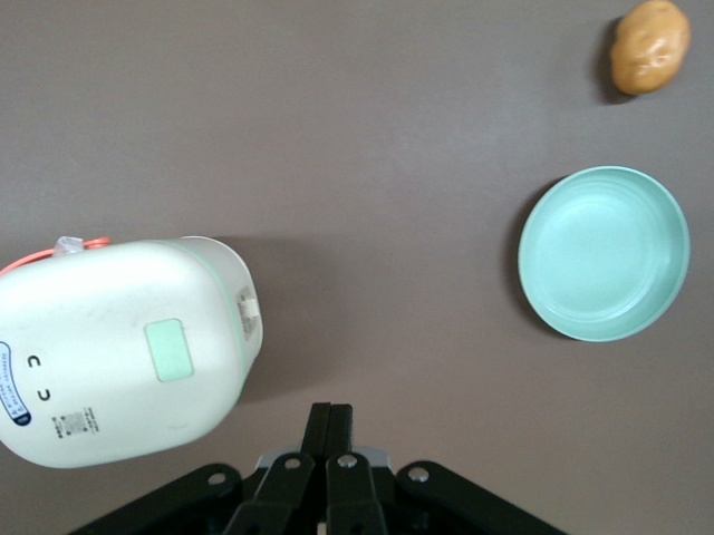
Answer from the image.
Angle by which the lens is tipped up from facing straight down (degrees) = 8
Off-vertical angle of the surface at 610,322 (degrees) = 70
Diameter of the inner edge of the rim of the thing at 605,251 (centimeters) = 19
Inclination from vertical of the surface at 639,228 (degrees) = 82
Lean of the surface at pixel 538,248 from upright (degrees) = 71
